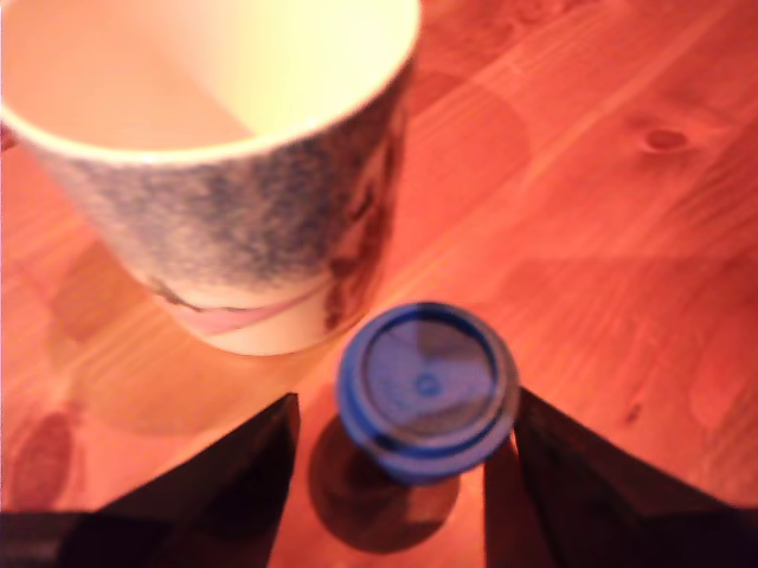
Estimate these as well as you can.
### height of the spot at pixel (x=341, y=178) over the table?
6.6cm

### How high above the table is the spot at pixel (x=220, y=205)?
7.0cm

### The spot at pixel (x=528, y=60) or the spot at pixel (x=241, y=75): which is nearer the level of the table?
The spot at pixel (x=528, y=60)

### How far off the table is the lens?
13.9cm

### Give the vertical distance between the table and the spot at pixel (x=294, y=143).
8.0cm

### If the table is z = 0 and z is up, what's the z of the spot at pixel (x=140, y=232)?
6.1cm

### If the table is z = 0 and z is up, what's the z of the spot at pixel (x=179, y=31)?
5.8cm

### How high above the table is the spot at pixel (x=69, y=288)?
0.0cm

